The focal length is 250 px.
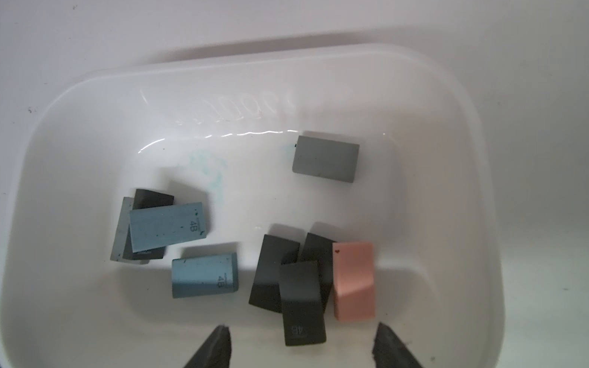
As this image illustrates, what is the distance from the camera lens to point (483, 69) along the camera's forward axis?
7.41 inches

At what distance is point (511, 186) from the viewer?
0.554ft

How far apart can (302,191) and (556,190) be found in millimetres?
171

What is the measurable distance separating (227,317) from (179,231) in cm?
6.7

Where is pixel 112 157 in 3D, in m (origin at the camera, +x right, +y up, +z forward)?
(-0.142, 0.019, 0.199)

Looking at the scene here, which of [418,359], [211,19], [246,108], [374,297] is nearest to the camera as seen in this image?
[418,359]

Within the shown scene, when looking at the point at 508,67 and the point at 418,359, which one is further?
the point at 508,67

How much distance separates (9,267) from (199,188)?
112 mm

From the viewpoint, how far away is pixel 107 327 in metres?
0.181

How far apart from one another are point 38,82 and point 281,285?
0.954 feet

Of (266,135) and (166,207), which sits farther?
(266,135)

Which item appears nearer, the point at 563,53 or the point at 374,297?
the point at 374,297

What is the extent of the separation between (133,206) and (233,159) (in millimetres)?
77

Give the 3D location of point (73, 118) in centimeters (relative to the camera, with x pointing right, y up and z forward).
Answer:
(-14.1, 3.9, 16.5)

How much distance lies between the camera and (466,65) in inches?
7.50

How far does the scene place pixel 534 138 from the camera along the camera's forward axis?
0.173 m

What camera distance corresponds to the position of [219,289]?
0.561 feet

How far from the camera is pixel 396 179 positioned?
179 mm

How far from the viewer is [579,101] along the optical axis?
0.174m

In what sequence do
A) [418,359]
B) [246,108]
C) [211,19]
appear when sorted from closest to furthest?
[418,359], [246,108], [211,19]

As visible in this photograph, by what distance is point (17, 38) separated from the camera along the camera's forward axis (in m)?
0.260

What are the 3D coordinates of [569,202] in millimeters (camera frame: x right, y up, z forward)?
(182, -12, 162)

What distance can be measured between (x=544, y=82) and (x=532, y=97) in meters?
0.014
